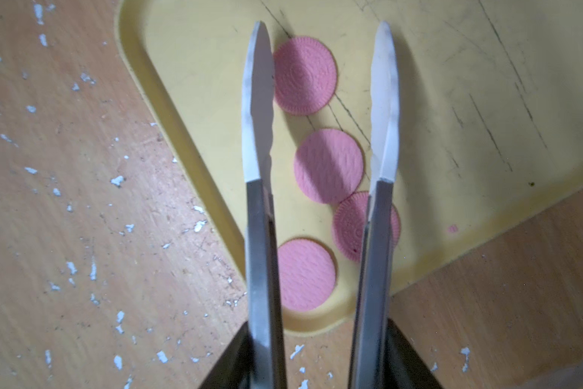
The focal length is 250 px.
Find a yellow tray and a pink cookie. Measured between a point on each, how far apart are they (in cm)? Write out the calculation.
Yellow tray: at (534, 51), depth ~ 15.7 cm
Pink cookie: at (328, 157), depth ~ 15.8 cm
Offset across the image ~ 14.2 cm
Depth offset = 15.8 - 15.7 = 0.1 cm
Total distance = sqrt(offset across the image**2 + depth offset**2) = sqrt(14.2**2 + 0.1**2) = 14.2 cm
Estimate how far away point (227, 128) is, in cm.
15.6
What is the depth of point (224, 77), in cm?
15.4
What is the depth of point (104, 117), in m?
0.156
